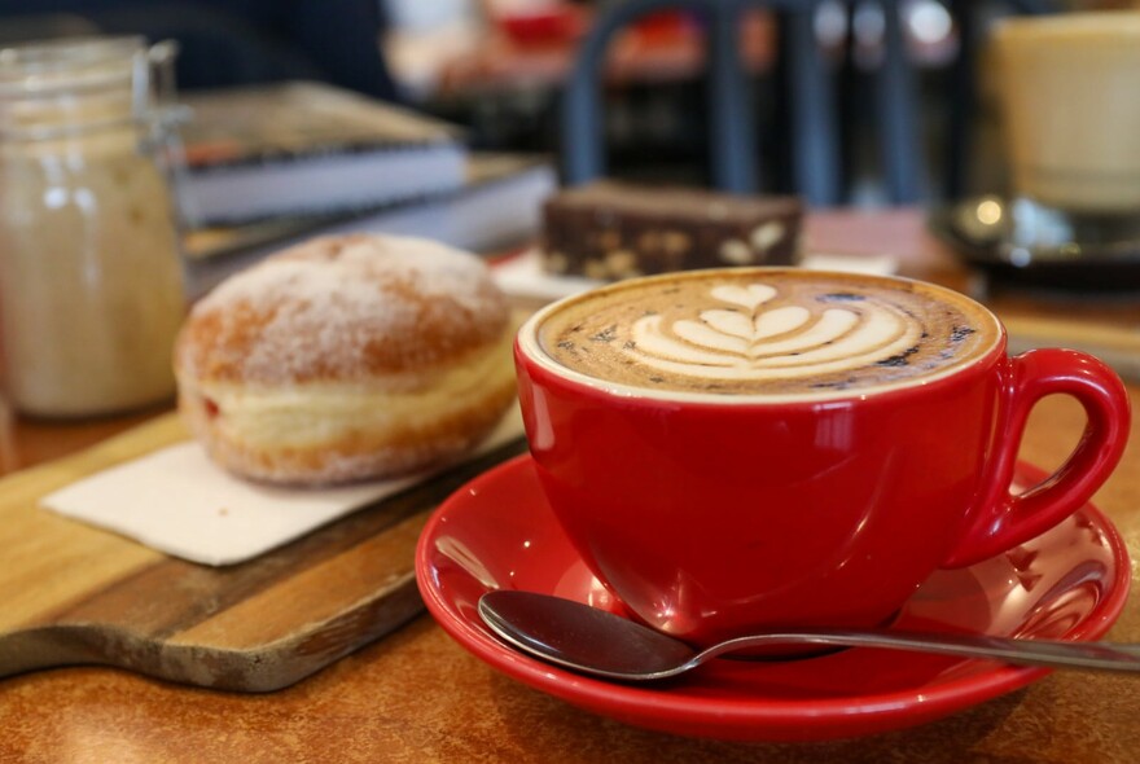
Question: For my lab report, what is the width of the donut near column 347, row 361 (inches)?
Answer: about 3.6 inches

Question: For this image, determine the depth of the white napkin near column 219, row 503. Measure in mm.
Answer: about 445 millimeters

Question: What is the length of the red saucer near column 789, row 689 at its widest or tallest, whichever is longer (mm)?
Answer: about 139 millimeters

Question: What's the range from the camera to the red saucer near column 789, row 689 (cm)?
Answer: about 34.2 centimeters

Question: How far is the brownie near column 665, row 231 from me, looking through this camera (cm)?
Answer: about 66.0 centimeters

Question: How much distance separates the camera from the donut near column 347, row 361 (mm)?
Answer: about 452 millimeters

